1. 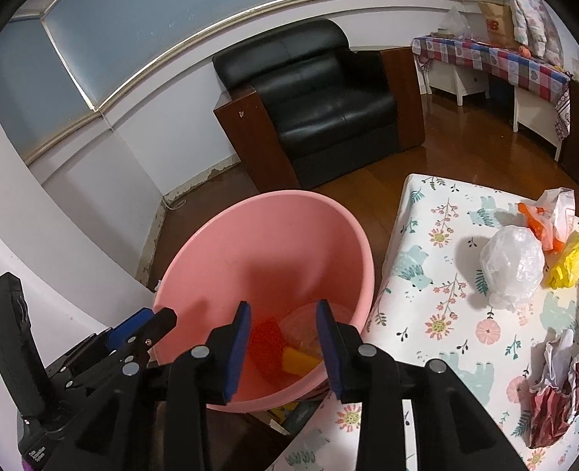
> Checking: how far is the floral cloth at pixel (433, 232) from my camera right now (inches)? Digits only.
8
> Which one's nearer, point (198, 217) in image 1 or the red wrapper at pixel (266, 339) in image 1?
red wrapper at pixel (266, 339) in image 1
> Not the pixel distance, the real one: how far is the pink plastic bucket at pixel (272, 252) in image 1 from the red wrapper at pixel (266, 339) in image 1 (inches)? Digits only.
6
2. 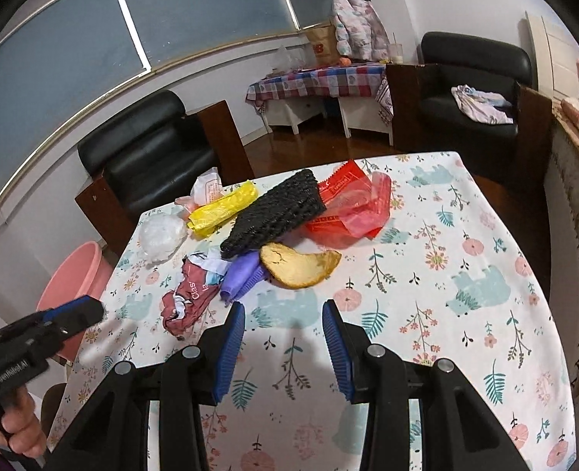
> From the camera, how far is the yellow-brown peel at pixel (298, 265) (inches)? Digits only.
8
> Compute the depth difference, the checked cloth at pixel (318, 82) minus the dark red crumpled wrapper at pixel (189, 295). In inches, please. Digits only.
46
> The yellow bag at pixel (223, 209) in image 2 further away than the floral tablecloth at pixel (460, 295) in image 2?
yes
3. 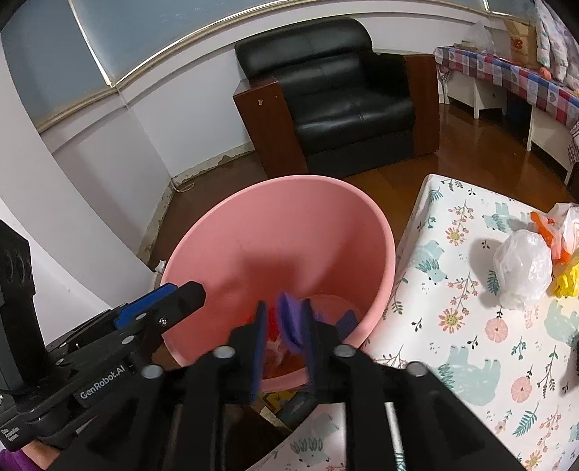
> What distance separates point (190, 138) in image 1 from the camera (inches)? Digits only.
58
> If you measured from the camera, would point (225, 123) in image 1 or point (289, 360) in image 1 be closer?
point (289, 360) in image 1
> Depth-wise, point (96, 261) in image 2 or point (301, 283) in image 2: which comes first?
point (301, 283) in image 2
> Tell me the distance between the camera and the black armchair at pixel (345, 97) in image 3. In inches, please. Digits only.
38
